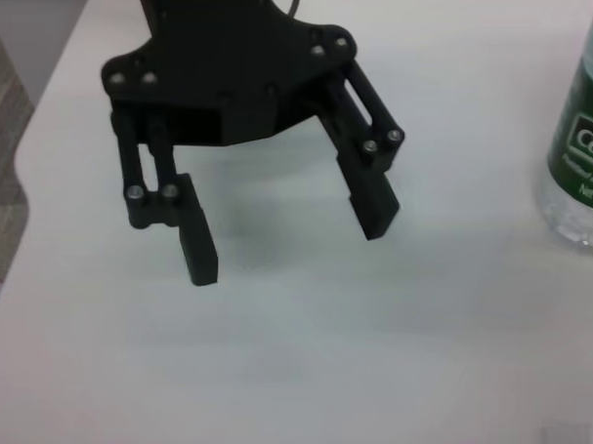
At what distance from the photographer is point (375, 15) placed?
1.350 ft

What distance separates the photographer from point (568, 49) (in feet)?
1.22

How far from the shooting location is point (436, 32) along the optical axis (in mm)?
392

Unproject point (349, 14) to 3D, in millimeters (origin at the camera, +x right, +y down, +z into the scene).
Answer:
(37, -145, 415)

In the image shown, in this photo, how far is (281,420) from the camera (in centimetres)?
22.4

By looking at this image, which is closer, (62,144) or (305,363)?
(305,363)

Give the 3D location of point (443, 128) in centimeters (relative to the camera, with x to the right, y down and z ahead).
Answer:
(8.1, -5.2, 32.9)

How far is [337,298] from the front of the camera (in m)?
0.26

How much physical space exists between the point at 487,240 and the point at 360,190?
0.347ft

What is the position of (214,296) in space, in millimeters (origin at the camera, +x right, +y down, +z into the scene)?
(-37, 33, 264)

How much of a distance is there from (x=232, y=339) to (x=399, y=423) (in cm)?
7.6

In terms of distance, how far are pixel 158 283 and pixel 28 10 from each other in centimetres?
54.3

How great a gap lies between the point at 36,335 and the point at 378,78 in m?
0.24

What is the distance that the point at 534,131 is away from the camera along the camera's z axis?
0.32 meters

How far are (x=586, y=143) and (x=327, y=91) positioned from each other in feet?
0.35

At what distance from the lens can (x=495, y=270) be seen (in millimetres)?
264

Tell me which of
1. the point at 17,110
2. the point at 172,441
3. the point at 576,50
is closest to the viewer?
the point at 172,441

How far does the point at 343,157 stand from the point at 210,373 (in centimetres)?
10.5

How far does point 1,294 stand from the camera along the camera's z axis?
27.2 centimetres

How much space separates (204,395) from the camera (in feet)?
0.76

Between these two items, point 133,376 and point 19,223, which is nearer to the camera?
point 133,376

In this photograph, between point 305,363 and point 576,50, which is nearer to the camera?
point 305,363

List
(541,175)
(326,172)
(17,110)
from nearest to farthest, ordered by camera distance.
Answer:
(541,175), (326,172), (17,110)
